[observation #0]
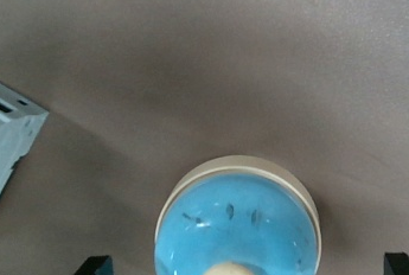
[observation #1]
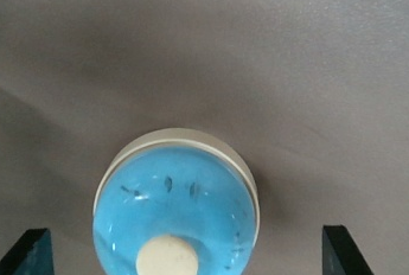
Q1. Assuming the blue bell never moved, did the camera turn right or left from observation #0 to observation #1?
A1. Right.

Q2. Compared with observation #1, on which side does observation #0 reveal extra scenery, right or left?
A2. Left.

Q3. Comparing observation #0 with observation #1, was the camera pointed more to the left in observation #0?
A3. Yes.

